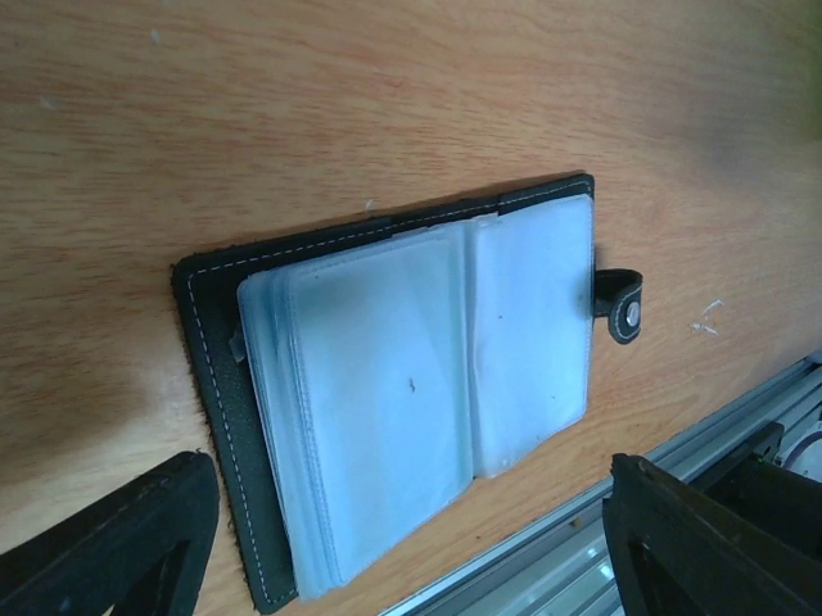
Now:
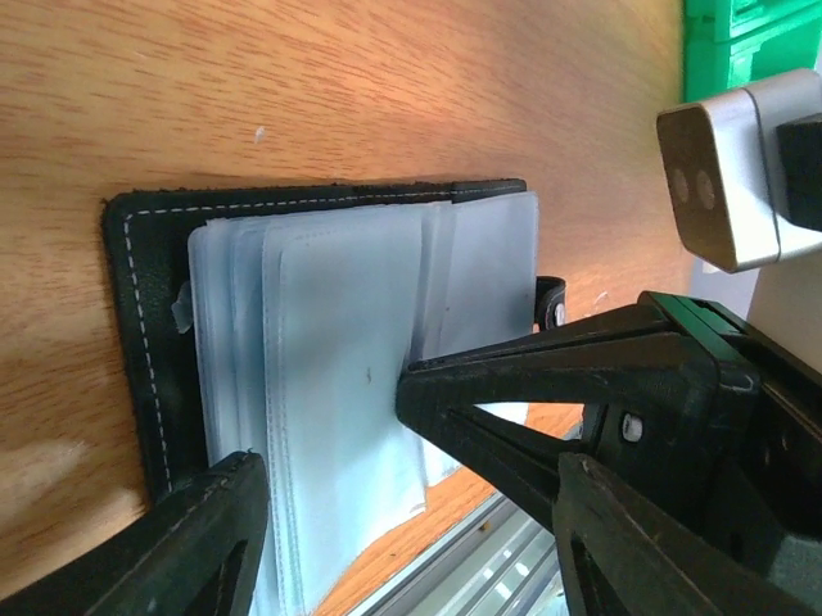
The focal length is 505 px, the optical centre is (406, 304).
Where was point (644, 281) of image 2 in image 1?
[773, 286]
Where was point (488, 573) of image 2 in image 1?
[574, 566]
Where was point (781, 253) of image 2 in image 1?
out of view
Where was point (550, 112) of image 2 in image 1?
[650, 134]
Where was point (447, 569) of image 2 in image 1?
[533, 556]
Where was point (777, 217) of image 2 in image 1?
out of view
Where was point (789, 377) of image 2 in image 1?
moved
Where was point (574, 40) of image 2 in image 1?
[681, 58]
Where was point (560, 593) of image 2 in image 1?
hidden
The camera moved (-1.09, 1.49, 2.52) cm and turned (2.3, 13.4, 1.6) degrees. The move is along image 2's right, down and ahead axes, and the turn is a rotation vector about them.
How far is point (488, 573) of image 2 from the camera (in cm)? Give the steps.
In image 1: (574, 566)
Lens distortion: small
With the camera's turn undone = (574, 566) rotated by (-2.3, -13.4, -1.6) degrees = (460, 575)
Shift in x = 460 - 488 = -28 px
Pixels from centre = 460 - 406 = 54 px
Depth = (focal length × move right - pixels from centre × move ahead) / shift = (505 × (-1.09) - 54 × 2.52) / (-28) = (-550.45 - 136.08) / (-28) = -686.53 / (-28) = 24.5 cm
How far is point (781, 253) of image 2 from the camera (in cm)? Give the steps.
In image 1: out of view, so can't triangulate
Estimated depth ≈ 10.9 cm
